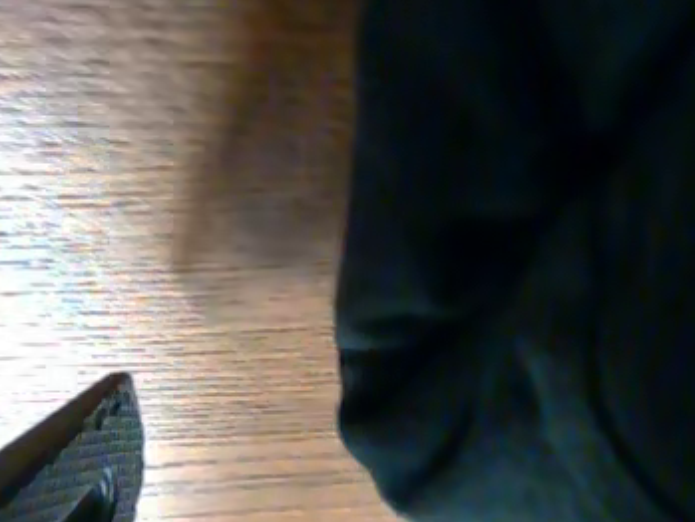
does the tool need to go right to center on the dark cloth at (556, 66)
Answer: yes
